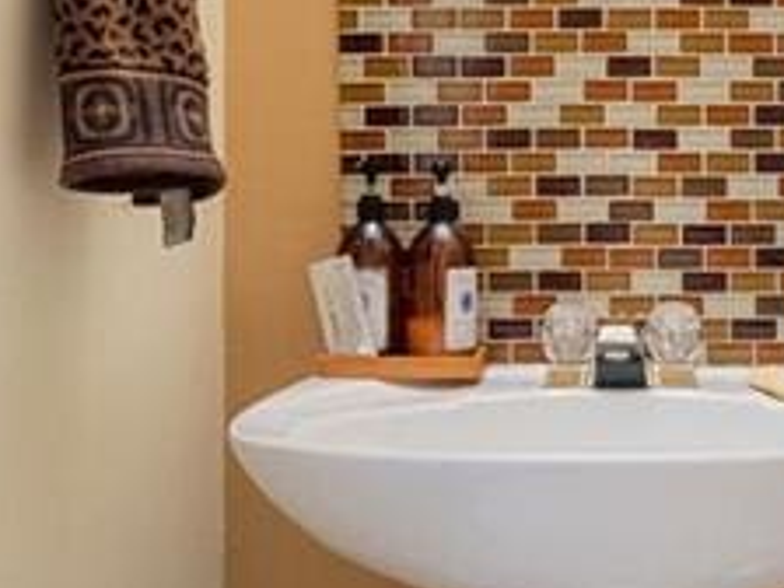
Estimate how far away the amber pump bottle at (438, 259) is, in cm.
148.8
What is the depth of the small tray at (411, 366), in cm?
145.0
